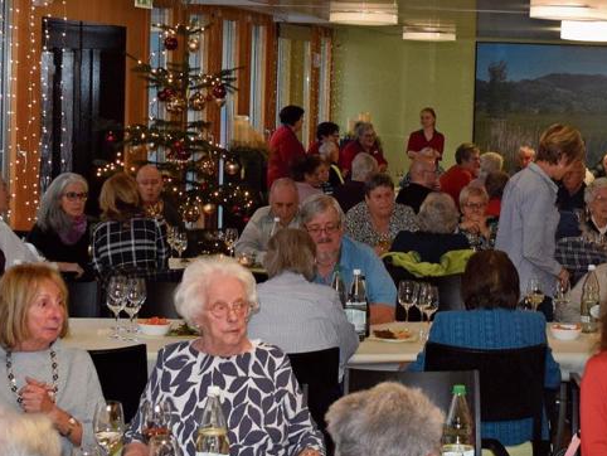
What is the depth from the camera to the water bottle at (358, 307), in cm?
709.4
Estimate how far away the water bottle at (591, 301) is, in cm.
741.4
